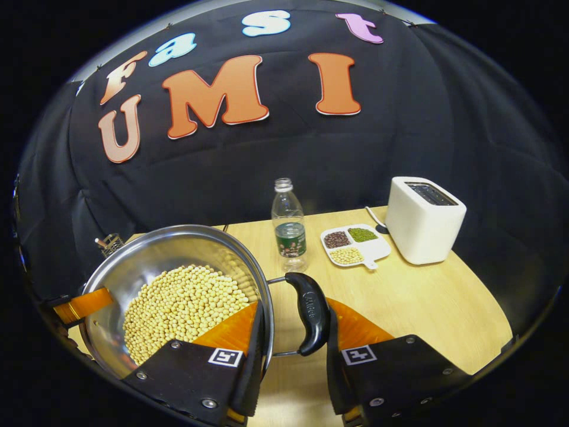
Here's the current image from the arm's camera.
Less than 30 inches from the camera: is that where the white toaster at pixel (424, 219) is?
Yes.
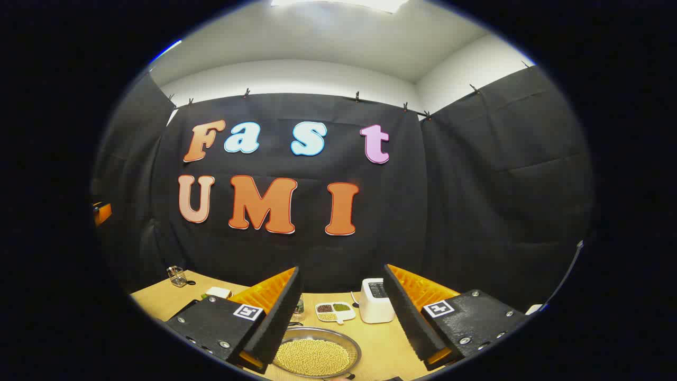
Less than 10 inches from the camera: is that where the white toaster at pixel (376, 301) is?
No.
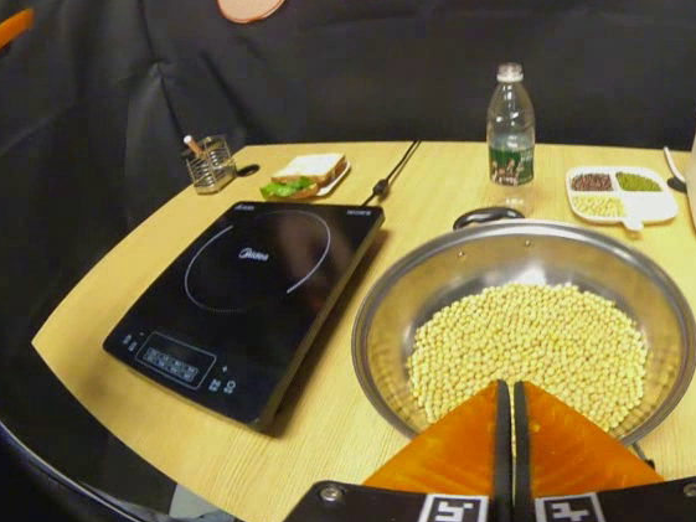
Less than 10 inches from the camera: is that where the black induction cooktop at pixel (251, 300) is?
No.
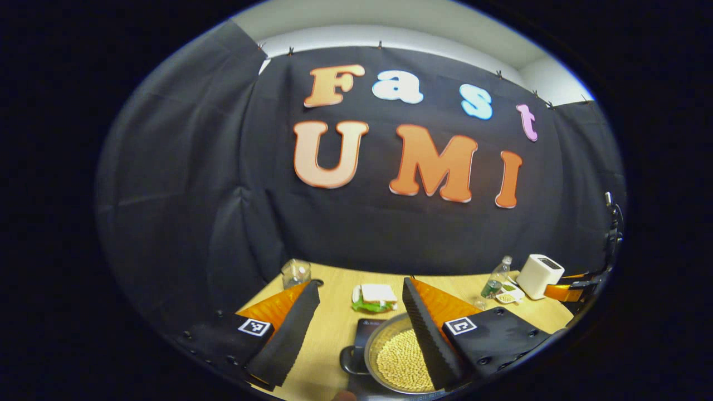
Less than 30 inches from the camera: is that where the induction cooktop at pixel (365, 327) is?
Yes.
